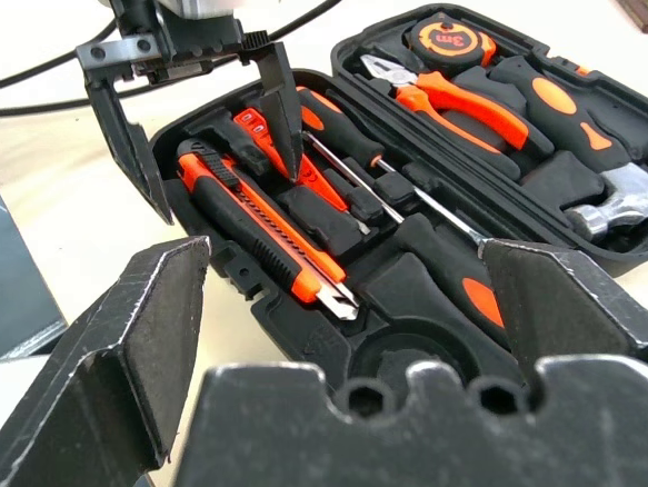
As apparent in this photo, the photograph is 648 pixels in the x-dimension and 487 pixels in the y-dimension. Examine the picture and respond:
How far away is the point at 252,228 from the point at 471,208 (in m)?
0.12

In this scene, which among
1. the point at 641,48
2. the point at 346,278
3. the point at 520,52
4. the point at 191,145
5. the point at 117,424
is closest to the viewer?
the point at 117,424

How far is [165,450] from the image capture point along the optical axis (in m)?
0.07

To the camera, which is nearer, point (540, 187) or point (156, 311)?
point (156, 311)

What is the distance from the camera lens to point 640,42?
39.2 centimetres

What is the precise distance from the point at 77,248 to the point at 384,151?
19.5 centimetres

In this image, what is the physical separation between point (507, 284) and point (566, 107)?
24.4 cm

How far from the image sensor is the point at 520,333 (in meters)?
0.09

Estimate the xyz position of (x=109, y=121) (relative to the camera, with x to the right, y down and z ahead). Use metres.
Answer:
(-0.100, -0.057, 0.202)

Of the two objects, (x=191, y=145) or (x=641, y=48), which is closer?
(x=191, y=145)

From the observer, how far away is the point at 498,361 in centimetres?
19.7

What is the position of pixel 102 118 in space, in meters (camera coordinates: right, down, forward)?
(-0.103, -0.058, 0.202)

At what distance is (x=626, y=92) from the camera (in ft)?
0.97

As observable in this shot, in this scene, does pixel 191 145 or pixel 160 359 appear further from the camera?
pixel 191 145

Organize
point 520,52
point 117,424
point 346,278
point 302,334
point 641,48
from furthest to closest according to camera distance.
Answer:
point 641,48, point 520,52, point 346,278, point 302,334, point 117,424

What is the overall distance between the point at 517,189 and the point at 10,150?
33.7 centimetres

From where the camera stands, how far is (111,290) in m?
0.07

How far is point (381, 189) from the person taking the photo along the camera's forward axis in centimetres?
25.4

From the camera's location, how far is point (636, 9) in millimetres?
410

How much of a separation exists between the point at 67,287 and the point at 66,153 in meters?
0.11

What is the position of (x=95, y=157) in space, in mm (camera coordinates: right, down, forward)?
(-159, -60, 303)

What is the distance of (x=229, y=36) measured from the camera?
0.21 m

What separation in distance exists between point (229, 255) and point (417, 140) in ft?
0.43
